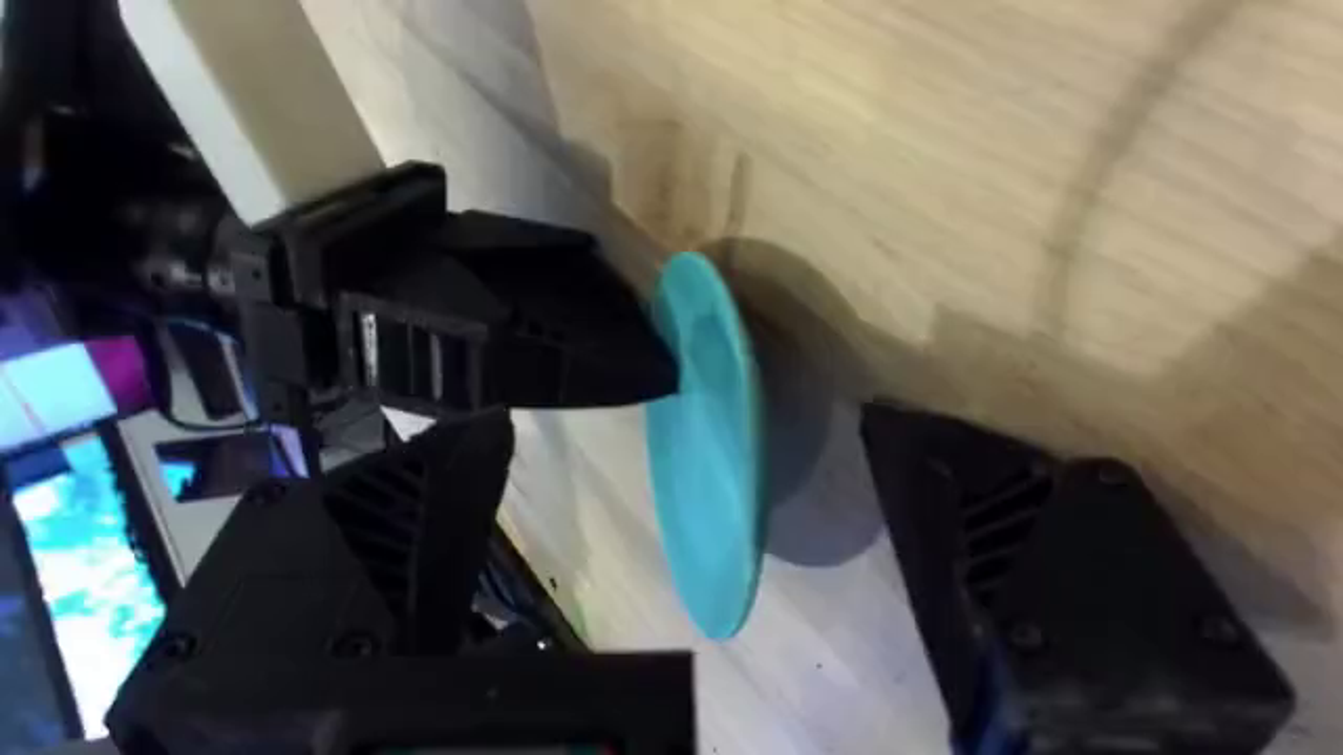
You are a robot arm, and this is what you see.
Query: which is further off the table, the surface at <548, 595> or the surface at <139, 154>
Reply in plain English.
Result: It's the surface at <139, 154>.
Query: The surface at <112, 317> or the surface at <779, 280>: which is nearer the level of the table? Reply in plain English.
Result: It's the surface at <779, 280>.
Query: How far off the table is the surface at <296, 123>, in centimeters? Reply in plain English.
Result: Its height is 8.6 centimetres.
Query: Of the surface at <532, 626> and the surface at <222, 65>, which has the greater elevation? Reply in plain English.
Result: It's the surface at <222, 65>.
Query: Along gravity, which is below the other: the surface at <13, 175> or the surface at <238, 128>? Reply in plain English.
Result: It's the surface at <238, 128>.
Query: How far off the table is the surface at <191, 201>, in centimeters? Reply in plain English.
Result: It's 11.6 centimetres up.
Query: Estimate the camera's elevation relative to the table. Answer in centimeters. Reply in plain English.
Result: The camera is at 14.9 centimetres.
